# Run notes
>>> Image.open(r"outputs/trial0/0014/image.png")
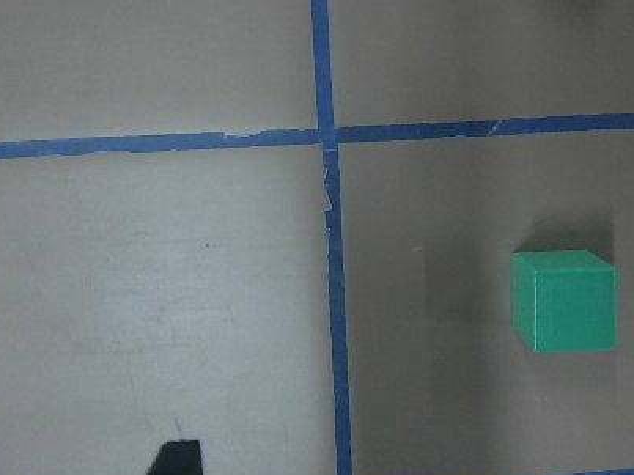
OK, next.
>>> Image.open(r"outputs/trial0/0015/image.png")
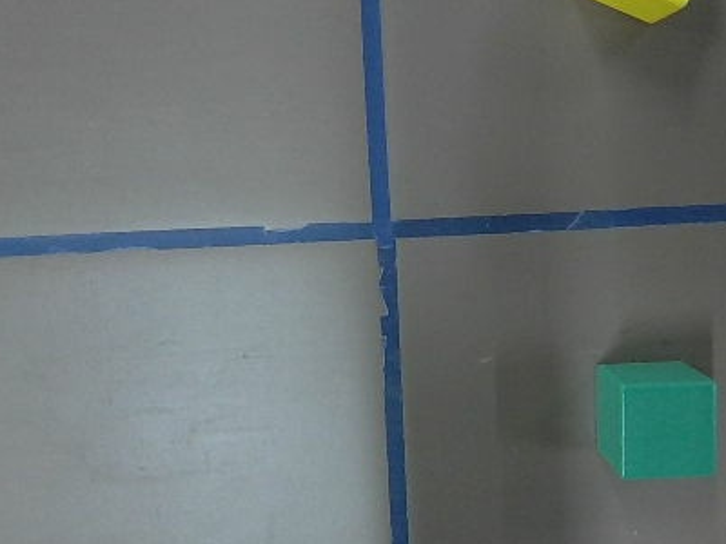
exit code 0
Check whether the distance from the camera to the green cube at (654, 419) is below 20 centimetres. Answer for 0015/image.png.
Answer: No
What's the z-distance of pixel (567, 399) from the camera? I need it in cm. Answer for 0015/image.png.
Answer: ~45.5 centimetres
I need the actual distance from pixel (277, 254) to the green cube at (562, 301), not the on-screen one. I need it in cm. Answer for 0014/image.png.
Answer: ~17.2 centimetres
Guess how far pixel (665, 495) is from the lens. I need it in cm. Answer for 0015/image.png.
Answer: ~46.0 centimetres
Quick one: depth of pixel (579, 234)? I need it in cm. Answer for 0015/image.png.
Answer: ~44.5 centimetres
